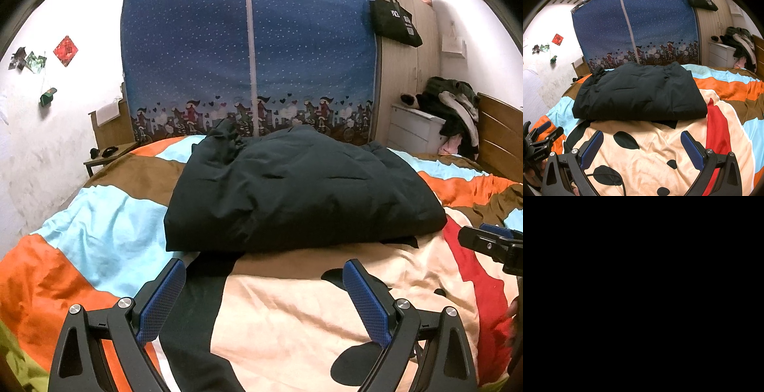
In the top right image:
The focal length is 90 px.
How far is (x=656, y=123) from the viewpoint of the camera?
286 mm

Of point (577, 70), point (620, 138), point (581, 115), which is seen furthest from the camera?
point (577, 70)

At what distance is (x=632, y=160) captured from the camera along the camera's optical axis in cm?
20.3

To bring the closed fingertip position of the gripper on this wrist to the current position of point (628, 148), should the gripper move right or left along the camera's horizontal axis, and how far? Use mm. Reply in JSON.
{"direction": "left", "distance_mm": 38}

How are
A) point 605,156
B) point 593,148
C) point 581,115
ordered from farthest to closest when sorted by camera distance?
point 581,115
point 605,156
point 593,148

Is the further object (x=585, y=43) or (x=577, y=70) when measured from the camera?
(x=577, y=70)

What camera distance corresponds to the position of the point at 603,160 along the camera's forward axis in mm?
222

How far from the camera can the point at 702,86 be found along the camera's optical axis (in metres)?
0.36

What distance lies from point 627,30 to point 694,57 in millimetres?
869

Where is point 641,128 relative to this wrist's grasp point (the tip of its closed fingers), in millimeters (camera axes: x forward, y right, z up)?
(157, -3, -38)

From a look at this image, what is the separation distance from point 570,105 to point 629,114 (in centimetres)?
42.1

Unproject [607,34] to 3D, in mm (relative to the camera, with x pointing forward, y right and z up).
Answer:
(806, -400, 827)

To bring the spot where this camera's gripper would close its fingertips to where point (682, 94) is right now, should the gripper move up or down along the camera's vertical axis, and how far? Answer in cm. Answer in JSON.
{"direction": "up", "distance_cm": 6.7}

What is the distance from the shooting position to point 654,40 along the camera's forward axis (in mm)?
826

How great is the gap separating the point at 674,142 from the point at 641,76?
0.24 metres

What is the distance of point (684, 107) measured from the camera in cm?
24.0

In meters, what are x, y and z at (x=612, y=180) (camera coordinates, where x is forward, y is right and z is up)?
(0.165, -0.074, -0.190)

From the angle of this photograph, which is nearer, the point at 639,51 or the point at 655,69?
the point at 655,69

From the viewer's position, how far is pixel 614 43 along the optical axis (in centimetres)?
88.1

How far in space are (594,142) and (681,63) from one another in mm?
1184

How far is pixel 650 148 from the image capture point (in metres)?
0.23

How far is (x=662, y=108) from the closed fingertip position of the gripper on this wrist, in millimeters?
133

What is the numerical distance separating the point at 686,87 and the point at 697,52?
103.5 centimetres

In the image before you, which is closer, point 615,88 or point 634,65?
point 615,88

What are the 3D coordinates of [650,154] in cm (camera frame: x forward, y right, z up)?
(21.7, 2.3, -13.0)

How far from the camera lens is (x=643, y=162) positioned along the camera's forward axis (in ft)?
0.64

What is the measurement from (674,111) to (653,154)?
0.13 meters
